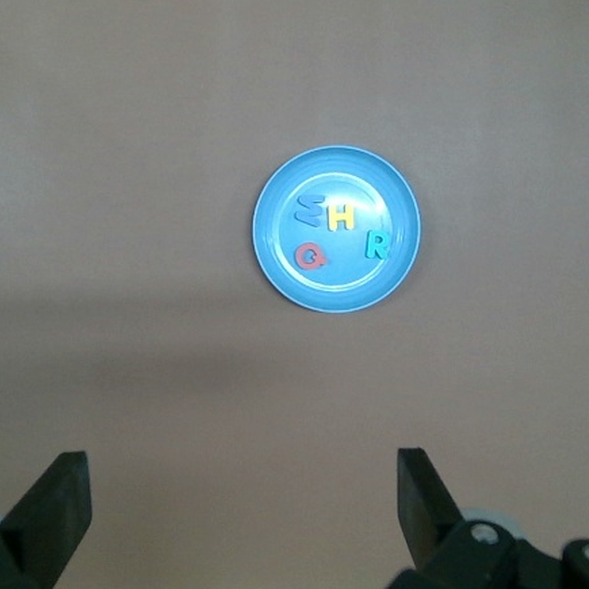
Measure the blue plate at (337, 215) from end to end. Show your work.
Actual size ≈ 19.7 cm
Endpoints: (253, 229), (420, 229)
Size in the image = 420 - 253 = 167 px
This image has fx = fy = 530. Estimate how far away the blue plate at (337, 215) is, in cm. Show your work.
Depth = focal length · actual size / size in the image = 530 · 19.7 / 167 = 62.5 cm
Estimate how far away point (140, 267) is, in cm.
65.3
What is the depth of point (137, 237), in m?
0.650
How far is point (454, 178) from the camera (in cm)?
63.5
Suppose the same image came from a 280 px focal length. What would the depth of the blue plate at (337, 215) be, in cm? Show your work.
Depth = focal length · actual size / size in the image = 280 · 19.7 / 167 = 33.0 cm
